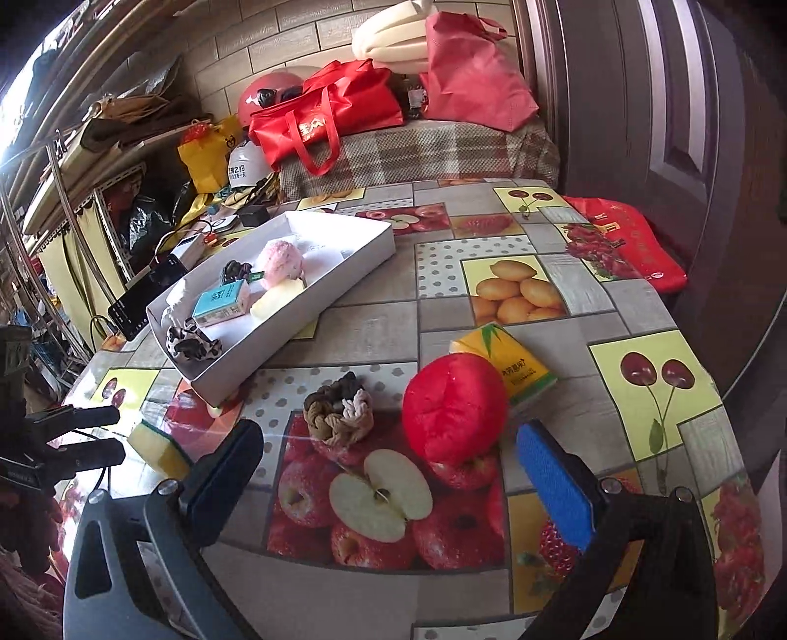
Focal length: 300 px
The white box lies at roughly 33 centimetres from the camera.
The white helmet lies at roughly 77 centimetres from the camera.
The red soft ball lies at roughly 16 centimetres from the camera.
The yellow tissue pack lies at roughly 21 centimetres from the camera.
The braided brown scrunchie lies at roughly 22 centimetres from the camera.
